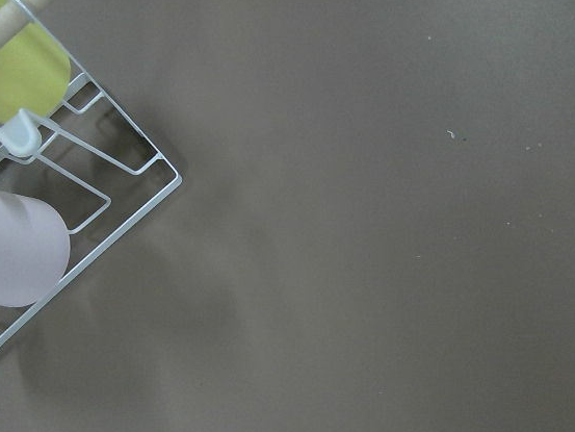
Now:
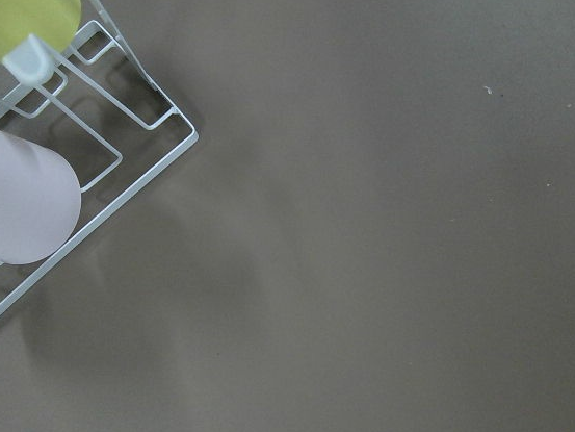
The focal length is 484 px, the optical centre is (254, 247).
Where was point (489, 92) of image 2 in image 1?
[452, 136]
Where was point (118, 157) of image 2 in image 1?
[106, 201]
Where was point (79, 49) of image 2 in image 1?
[70, 100]
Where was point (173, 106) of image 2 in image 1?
[158, 152]
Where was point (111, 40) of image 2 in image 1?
[101, 91]
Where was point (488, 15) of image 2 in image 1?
[450, 63]
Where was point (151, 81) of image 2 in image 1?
[137, 129]
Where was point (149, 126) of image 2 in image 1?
[135, 171]
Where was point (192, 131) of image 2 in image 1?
[176, 176]
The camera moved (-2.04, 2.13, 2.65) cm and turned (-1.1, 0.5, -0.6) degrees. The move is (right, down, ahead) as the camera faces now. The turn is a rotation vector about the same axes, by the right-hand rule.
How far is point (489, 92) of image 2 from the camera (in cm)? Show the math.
Same point in image 1: (452, 136)
Lens distortion: small
With the camera's turn undone = (452, 136) rotated by (1.1, -0.5, 0.6) degrees = (449, 129)
Parallax in x = 449 − 489 = -40 px
Pixels from centre = 449 − 254 = 195 px
Depth = (focal length × move right − pixels from centre × move ahead) / parallax = (484 × (-2.04) − 195 × 2.65) / (-40) = (-987.36 − 516.75) / (-40) = -1504.11 / (-40) = 37.6 cm
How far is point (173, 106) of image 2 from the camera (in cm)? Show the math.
Same point in image 1: (158, 152)
Lens distortion: small
With the camera's turn undone = (158, 152) rotated by (1.1, -0.5, 0.6) degrees = (154, 141)
Parallax in y = 141 − 106 = 35 px
Pixels from centre = 141 − 247 = -106 px
Depth = (focal length × move down − pixels from centre × move ahead) / parallax = (484 × 2.13 − (-106) × 2.65) / 35 = (1030.92 − (-280.9)) / 35 = 1311.82 / 35 = 37.5 cm
